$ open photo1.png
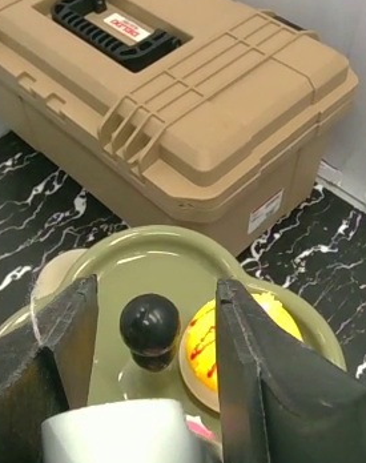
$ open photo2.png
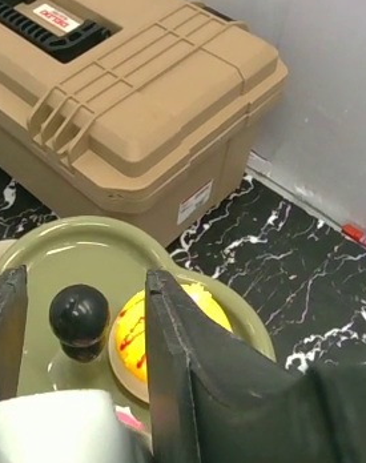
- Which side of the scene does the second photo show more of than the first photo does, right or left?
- Right
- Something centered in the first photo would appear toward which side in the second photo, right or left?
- Left
